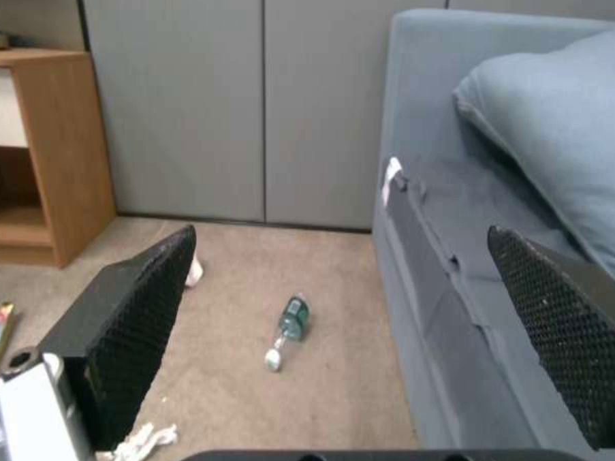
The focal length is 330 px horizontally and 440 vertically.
Please tell me the depth of the surface at (462, 145) as seen from the camera.
A: 203mm
B: 438mm
C: 946mm
=> C
Tell me which of the surface at (73, 73) and the surface at (448, 330) sits nearer to the lens.
A: the surface at (73, 73)
B: the surface at (448, 330)
=> B
i need the depth for the surface at (251, 265)
A: 1027mm
B: 543mm
=> A
1800mm — is the surface at (115, 13) closer than that to the camera?
A: No
B: Yes
=> B
depth from camera for the surface at (69, 9)
A: 1056mm
B: 748mm
=> A
Compute the depth of the surface at (348, 155) in camera coordinates.
A: 2158mm
B: 1150mm
=> B
How far from the surface at (115, 13) is the surface at (69, 9)?
A: 30mm
B: 51mm
C: 87mm
D: 148mm
=> D
